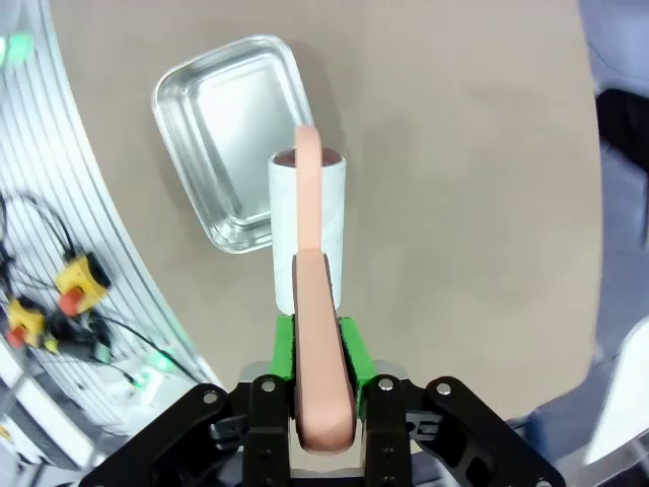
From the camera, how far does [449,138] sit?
36.3cm

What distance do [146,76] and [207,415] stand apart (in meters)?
0.355

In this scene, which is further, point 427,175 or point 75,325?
point 75,325

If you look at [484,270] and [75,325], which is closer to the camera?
[484,270]

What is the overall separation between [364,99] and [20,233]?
66.2cm

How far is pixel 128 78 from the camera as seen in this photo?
0.318 metres

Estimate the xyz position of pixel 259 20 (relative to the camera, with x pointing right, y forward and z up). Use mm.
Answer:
(-65, 305, 223)

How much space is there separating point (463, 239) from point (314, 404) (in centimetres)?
35.9

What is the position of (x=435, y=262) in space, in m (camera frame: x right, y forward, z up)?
(0.130, 0.424, -0.014)

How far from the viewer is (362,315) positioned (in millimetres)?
451

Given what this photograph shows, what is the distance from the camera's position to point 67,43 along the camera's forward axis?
0.290 meters

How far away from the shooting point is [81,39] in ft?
0.955

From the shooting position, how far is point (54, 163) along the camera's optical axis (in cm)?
48.6

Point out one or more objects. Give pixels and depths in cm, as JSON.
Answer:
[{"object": "roller", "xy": [310, 218], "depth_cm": 17.7}]

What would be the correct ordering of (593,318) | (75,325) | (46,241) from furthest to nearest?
(75,325) > (46,241) > (593,318)

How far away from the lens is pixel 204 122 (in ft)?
1.130

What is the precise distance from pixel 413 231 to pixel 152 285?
45.0cm

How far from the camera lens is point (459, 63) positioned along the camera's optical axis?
0.329m
